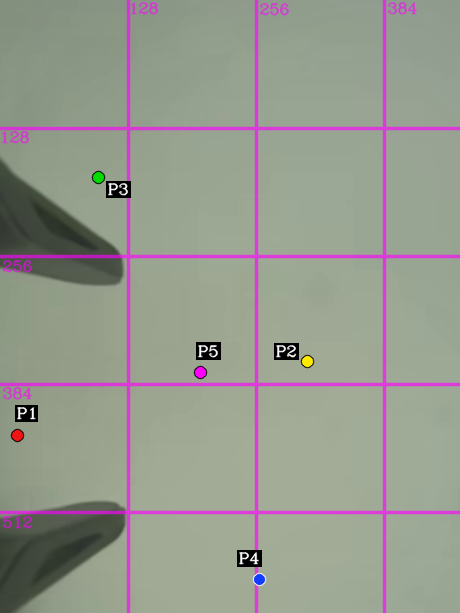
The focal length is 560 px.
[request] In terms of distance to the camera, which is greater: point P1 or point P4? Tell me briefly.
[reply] Point P1 is further.
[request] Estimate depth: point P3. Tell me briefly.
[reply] About 49.2 centimetres from the camera.
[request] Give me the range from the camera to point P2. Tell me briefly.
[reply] About 39.5 centimetres.
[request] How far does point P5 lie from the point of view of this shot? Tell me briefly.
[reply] 41.6 centimetres or so.
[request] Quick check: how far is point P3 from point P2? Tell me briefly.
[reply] Close to 24.5 centimetres.
